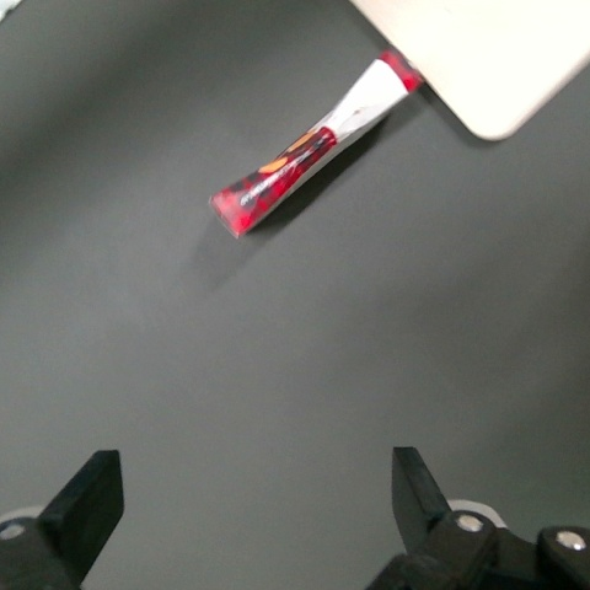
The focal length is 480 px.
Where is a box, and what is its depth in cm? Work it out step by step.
Position in the image: (310, 148)
Opposite edges: (222, 221), (407, 65)
Apparent span = sqrt((407 - 222)^2 + (221 - 65)^2) = 242 px
True span ≈ 20.3 cm
Depth = focal length * true span / apparent span = 480 * 20.3 / 242 = 40.3 cm
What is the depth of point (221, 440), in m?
0.535
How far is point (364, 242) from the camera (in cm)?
51.5
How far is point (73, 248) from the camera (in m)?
0.509
